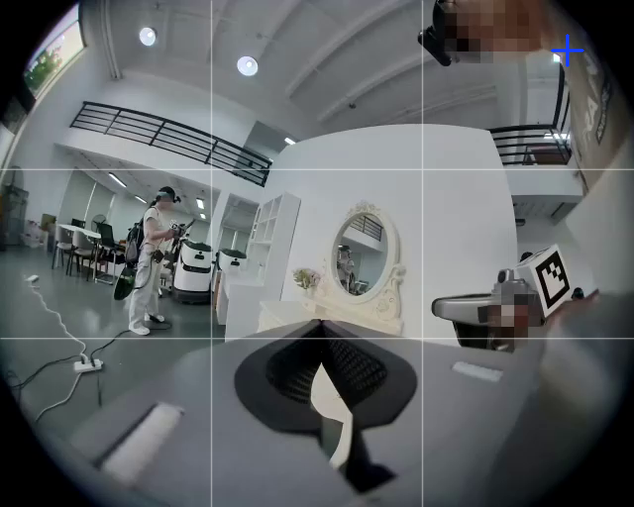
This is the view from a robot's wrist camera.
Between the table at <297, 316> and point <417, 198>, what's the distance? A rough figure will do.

1.1 meters

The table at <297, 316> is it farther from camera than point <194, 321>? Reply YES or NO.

NO

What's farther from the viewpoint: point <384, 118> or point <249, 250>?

point <384, 118>

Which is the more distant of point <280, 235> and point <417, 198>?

point <280, 235>

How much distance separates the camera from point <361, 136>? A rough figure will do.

1.2 meters

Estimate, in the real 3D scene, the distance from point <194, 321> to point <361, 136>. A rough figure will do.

3.0 meters

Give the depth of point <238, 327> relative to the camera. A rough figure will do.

1.4 meters

